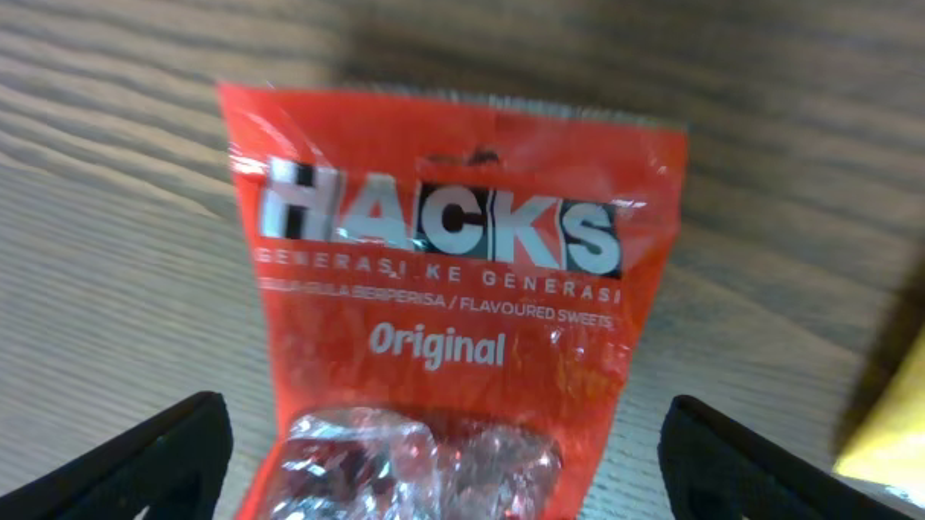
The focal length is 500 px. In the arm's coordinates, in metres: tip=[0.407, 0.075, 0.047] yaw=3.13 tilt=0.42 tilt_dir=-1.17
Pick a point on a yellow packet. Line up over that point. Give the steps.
Yellow packet: pixel (883, 458)
Going straight down, the gripper lands at: (449, 390)
Offset right in the picture ≈ 0.106 m
Offset up in the picture ≈ -0.021 m
Picture right, in the arm's axes = (cos(yaw), sin(yaw)) = (cos(3.13), sin(3.13)) = (-1.000, 0.012)
Picture up, in the arm's axes = (-sin(yaw), cos(yaw)) = (-0.012, -1.000)
Move = offset right · picture right + offset up · picture up = 0.106 · (-1.000, 0.012) + (-0.021) · (-0.012, -1.000) = (-0.106, 0.022) m
Target = tip + move = (0.407, 0.075) + (-0.106, 0.022) = (0.301, 0.097) m
Distance to move = √((-0.106)² + 0.022²) = 0.108 m
Lined up before the move (within 0.02 m)? 0.108 ≥ 0.02, so no
